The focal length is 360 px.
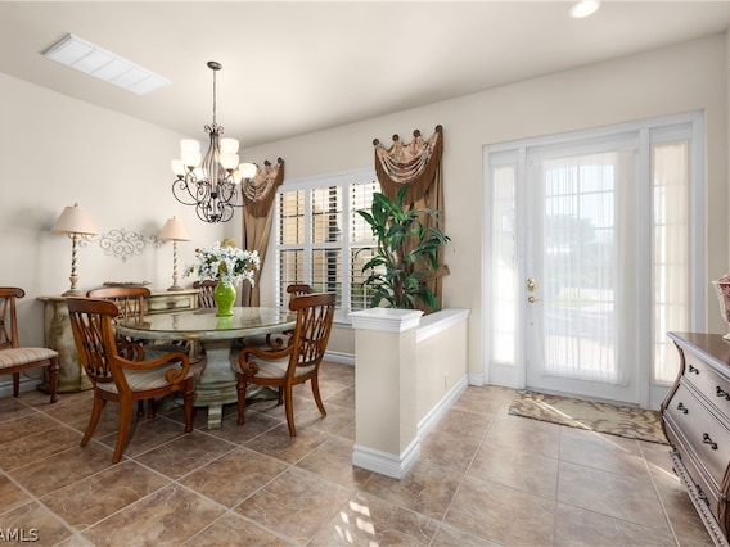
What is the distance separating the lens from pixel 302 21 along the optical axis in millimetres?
2579

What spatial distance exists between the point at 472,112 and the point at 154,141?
150 inches

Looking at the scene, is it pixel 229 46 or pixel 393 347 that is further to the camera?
pixel 229 46

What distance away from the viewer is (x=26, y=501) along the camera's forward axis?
179 cm

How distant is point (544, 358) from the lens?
3.48 metres

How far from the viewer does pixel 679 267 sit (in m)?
2.98

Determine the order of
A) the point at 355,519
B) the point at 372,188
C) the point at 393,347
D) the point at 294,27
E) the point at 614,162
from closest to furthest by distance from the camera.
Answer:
1. the point at 355,519
2. the point at 393,347
3. the point at 294,27
4. the point at 614,162
5. the point at 372,188

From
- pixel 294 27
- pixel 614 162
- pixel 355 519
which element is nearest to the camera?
pixel 355 519

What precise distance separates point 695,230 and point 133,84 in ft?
16.8

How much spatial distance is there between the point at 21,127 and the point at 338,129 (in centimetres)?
320

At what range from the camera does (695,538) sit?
161cm

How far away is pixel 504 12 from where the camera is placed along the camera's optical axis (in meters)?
2.52

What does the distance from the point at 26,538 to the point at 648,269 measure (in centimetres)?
429

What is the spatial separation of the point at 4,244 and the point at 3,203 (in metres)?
0.38

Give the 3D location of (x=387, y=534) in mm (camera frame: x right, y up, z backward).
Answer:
(99, -1167, -1609)

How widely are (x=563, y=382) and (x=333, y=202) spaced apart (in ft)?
10.6

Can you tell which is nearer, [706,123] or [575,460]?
[575,460]

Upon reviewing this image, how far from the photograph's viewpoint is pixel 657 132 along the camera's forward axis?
3030mm

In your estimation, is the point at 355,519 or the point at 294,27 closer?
the point at 355,519

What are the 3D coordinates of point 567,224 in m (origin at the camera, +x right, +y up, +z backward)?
(1.86, 0.46, -3.34)

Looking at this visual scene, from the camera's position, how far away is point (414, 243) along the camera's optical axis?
12.7ft

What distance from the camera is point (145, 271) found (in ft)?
14.6

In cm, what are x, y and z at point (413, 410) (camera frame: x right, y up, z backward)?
(30, -85, -223)
